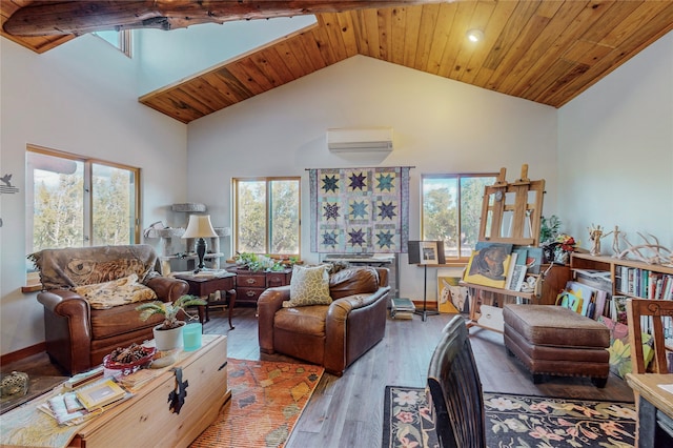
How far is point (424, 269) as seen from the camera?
4371 millimetres

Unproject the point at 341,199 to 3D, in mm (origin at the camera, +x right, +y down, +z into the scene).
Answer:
(73, -381, 4531)

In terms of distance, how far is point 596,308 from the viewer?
2.77m

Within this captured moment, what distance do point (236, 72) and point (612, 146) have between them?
4505mm

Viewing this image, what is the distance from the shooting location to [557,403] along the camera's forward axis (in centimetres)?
207

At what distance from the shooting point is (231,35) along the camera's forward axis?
3.69m

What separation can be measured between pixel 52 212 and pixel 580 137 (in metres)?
6.07

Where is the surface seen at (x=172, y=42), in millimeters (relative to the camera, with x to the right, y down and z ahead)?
(-2161, -2398, 3889)

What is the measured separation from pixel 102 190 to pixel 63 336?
1.96 meters

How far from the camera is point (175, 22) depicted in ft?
8.24

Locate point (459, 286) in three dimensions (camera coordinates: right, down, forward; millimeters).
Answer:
(1744, 891, 4188)

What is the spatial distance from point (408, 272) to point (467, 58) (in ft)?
9.61

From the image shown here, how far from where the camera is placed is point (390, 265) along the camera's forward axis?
171 inches

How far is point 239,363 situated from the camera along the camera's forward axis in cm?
264

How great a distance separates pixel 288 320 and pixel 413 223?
2.50 m

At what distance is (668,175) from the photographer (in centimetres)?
244

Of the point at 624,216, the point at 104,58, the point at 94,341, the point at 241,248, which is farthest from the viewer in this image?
the point at 241,248

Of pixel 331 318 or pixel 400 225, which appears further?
pixel 400 225

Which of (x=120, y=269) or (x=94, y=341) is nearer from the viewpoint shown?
(x=94, y=341)

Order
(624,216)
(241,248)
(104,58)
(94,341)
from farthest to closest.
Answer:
(241,248) > (104,58) > (624,216) > (94,341)

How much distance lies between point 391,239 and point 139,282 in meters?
3.24

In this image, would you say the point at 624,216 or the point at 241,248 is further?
the point at 241,248

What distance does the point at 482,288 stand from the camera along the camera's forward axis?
129 inches
